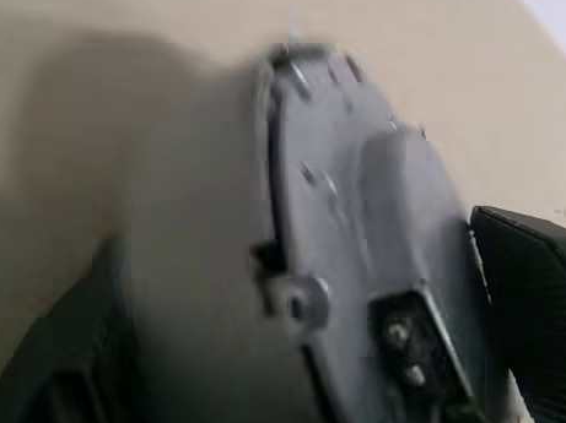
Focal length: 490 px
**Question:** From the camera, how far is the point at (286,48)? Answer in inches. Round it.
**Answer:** 3 inches

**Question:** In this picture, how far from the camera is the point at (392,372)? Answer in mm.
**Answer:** 68 millimetres

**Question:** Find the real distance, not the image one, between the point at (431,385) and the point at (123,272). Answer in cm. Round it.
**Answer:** 5 centimetres

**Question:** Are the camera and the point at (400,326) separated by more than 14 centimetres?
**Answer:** no

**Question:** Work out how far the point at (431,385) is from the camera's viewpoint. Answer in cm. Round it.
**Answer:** 7 centimetres

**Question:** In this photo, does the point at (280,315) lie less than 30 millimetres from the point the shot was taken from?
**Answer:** no

